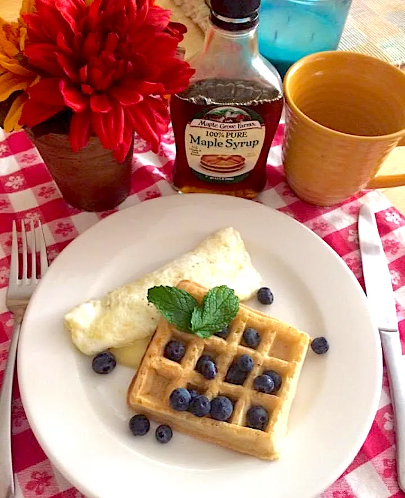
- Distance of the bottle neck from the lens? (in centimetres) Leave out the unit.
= 60.2
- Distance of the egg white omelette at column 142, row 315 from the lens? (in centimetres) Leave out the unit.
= 60.0
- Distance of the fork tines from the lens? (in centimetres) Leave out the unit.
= 65.4
